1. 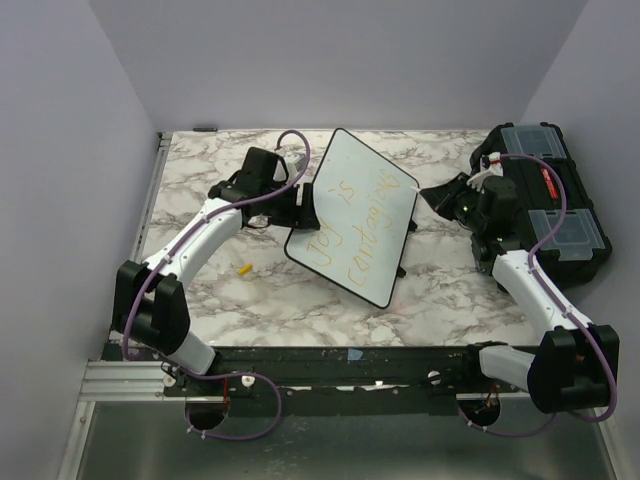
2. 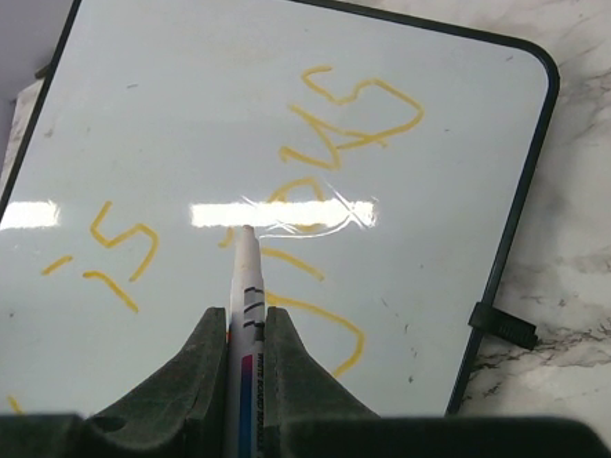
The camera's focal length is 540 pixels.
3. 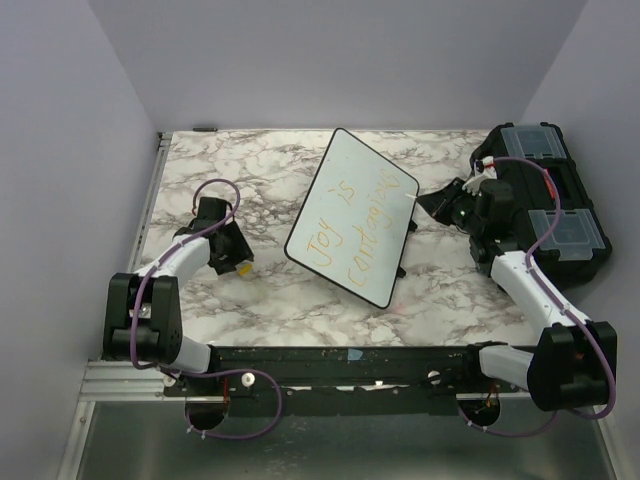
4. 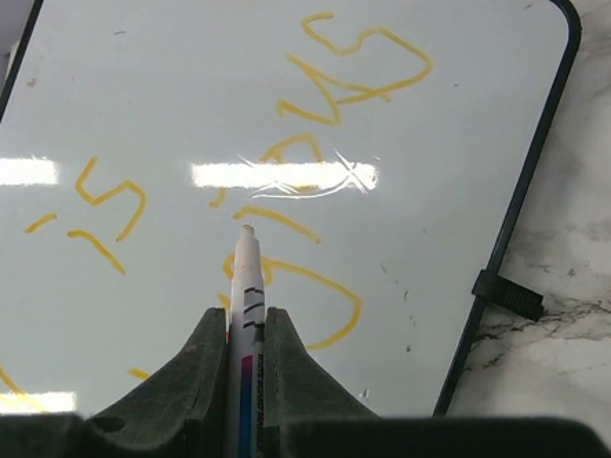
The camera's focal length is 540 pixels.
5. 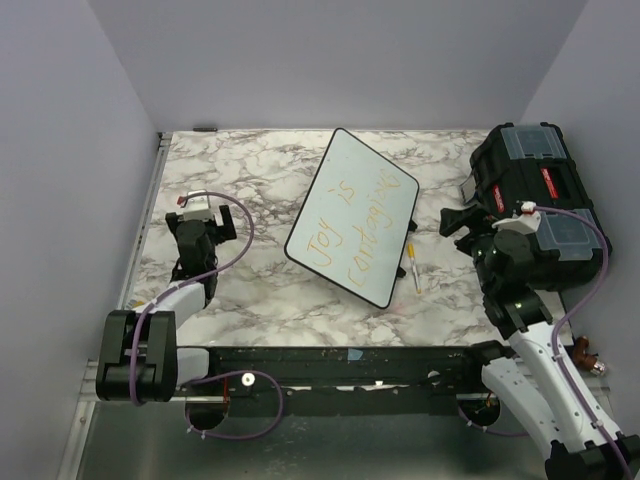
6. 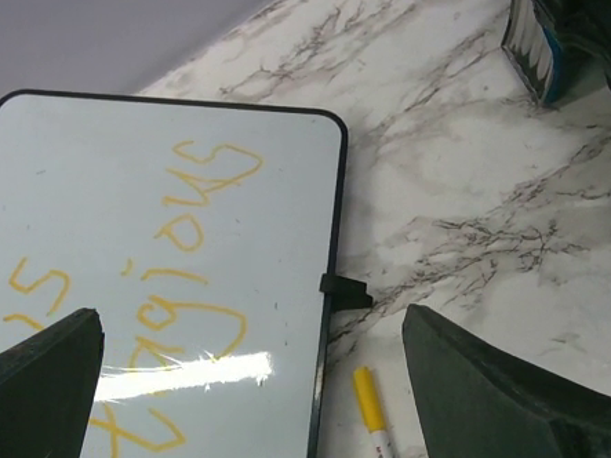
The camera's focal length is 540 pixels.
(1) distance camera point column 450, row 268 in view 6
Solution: 369 mm.
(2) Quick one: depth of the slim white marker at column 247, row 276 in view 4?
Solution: 156 mm.
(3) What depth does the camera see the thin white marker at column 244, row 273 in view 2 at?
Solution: 163 mm.
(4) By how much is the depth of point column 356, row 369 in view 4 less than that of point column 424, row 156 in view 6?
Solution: 145 mm.
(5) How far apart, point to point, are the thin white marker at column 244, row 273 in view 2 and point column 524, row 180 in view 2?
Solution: 187 mm.
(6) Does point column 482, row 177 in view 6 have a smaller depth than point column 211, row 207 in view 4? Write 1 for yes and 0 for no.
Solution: 0
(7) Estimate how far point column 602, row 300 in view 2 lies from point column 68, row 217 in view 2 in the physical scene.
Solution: 303 mm.
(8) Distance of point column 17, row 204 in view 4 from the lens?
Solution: 312 mm.
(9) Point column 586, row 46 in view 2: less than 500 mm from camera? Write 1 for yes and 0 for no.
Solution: 1
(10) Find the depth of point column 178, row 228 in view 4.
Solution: 295 mm.
